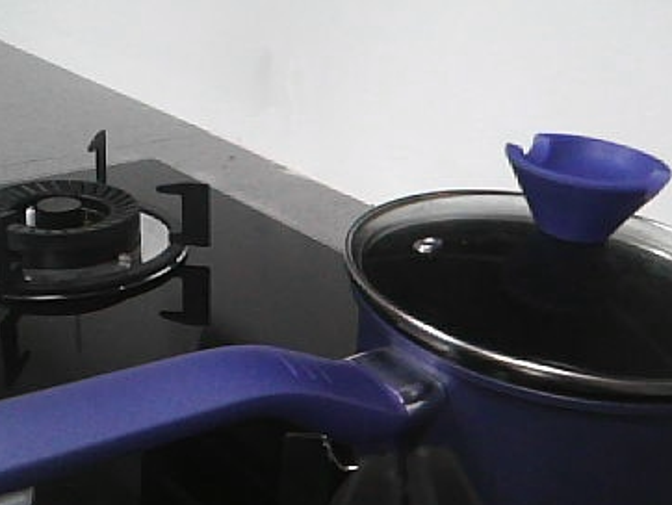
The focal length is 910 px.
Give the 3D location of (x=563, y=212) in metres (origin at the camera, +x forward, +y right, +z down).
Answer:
(0.330, 0.083, -0.015)

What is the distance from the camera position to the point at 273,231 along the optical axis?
0.745 meters

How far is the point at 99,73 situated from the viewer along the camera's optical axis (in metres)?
1.119

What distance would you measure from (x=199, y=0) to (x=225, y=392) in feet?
2.430

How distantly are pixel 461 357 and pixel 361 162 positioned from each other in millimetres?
536

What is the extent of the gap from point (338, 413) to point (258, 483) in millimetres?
196

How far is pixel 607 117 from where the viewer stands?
2.025ft

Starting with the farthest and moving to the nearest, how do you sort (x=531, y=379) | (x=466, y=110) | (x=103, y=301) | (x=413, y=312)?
(x=466, y=110)
(x=103, y=301)
(x=413, y=312)
(x=531, y=379)

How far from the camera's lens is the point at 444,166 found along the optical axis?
0.745 metres

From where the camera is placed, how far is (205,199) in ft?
2.196

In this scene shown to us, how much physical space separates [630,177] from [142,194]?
0.534 meters

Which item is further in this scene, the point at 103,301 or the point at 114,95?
the point at 114,95

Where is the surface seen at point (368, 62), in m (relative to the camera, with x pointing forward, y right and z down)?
(0.781, 0.028, -0.162)

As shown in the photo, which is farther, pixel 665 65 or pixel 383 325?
pixel 665 65

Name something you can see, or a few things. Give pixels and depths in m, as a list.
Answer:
- knob (585,186): 0.312 m
- pot (604,450): 0.289 m
- handle (95,426): 0.241 m

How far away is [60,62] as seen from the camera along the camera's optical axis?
118.3 cm

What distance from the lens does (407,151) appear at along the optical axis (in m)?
0.772

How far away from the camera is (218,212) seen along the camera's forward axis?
76.9 cm
